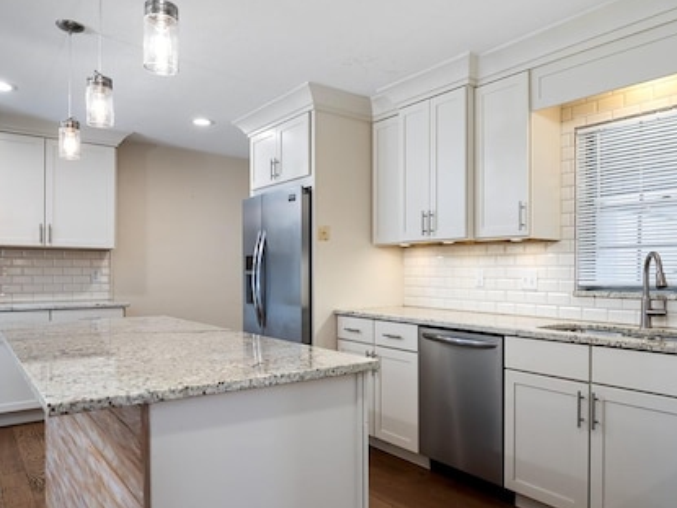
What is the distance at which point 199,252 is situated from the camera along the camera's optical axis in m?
5.61

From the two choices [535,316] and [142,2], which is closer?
[142,2]

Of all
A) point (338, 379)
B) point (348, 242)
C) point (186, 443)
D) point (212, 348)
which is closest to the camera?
point (186, 443)

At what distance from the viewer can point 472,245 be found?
348 cm

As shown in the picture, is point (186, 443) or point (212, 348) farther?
point (212, 348)

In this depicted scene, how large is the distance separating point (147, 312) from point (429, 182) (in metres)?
3.29

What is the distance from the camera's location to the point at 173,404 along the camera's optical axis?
1.28 meters

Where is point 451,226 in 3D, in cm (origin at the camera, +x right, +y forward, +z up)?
(70, 321, 17)

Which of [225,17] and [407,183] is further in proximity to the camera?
[407,183]

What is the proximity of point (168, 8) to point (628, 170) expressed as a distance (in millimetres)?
2300

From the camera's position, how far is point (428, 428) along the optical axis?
2.97 m

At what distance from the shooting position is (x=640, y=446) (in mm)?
1988

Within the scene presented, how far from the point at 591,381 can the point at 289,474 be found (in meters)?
1.40

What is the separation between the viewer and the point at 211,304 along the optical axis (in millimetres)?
5646

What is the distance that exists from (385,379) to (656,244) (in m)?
1.72

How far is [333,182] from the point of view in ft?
12.2

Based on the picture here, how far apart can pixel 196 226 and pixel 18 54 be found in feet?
8.57

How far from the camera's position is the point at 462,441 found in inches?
108

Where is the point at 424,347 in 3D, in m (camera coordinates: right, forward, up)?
(0.51, 2.99, -0.54)

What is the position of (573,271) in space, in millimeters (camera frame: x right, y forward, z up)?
(1328, 2864, -102)

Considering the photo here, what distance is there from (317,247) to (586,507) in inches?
86.1

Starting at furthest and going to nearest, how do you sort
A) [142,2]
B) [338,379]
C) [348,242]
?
[348,242] > [142,2] > [338,379]

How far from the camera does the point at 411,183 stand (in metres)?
3.50
